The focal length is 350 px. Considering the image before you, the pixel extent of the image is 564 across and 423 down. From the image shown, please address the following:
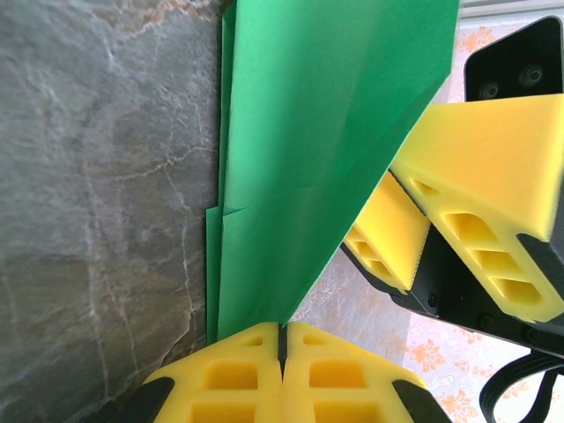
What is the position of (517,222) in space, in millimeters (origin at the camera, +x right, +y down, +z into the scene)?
(50, 2, 72)

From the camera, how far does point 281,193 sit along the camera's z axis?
9.1 cm

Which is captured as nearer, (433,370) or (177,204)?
(177,204)

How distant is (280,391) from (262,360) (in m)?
0.011

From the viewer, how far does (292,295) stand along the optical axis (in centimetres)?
9.6

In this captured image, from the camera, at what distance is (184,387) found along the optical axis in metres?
0.061

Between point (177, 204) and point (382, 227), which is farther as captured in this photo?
point (382, 227)

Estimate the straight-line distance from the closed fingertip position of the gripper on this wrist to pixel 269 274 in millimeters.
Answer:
18

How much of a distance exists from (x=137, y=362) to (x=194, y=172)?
0.040 meters

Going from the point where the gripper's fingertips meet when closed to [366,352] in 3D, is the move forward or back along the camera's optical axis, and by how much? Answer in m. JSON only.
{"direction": "back", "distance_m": 0.020}

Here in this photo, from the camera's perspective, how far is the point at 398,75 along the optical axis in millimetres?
90

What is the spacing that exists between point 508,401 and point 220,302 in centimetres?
67.2

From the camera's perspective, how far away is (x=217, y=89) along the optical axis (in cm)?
7.6

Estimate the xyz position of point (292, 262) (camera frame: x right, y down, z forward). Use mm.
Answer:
(4, 14, 95)

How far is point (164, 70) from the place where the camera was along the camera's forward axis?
2.49 inches

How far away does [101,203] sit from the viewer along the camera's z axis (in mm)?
56

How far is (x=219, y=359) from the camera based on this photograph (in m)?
0.071

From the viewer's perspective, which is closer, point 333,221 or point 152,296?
point 152,296

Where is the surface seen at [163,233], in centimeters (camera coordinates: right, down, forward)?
(-2.3, 0.4, 6.9)

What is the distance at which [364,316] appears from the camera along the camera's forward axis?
0.249 metres

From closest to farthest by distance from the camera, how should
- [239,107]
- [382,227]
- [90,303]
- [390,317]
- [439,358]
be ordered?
[90,303] → [239,107] → [382,227] → [390,317] → [439,358]

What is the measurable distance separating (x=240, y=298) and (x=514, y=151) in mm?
73

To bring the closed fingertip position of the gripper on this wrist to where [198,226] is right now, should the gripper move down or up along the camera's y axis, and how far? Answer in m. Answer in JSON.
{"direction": "up", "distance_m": 0.031}

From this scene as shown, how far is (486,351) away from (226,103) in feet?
2.186

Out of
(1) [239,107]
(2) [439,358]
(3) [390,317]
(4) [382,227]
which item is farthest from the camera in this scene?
(2) [439,358]

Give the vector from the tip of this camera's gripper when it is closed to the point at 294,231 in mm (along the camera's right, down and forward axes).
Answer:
(3, -30, 1)
